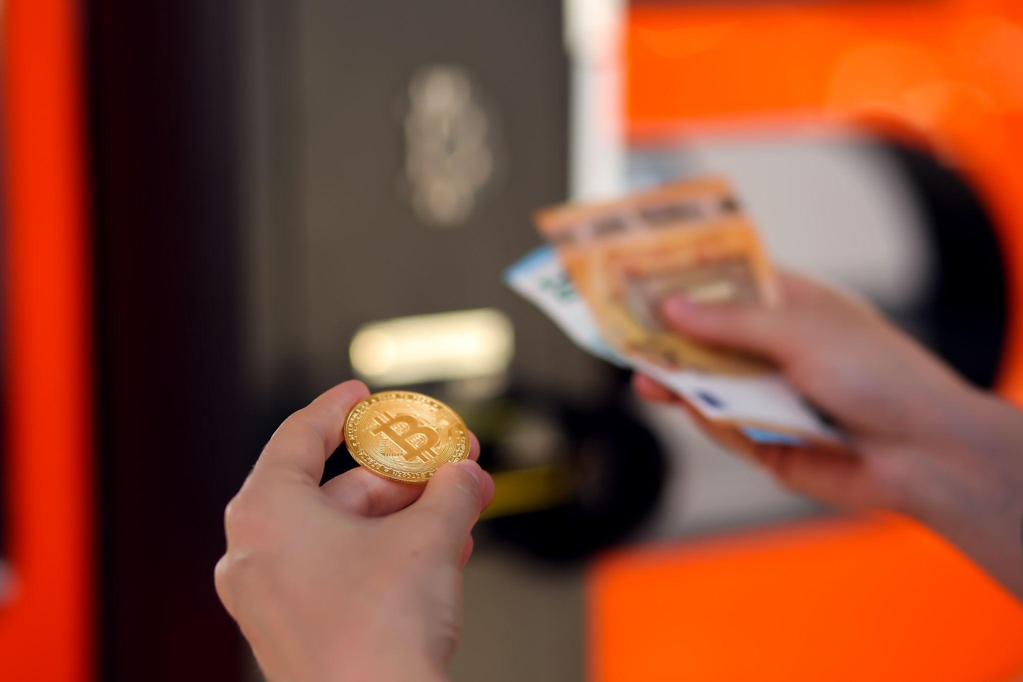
The camera is separated from the point at (229, 36) by sixty-two centimetres.
Along the camera's viewing axis, the gold bitcoin coin @ (404, 434) is forty-three centimetres out.
The range from the camera to the orange banknote @ (663, 266) is sixty centimetres.
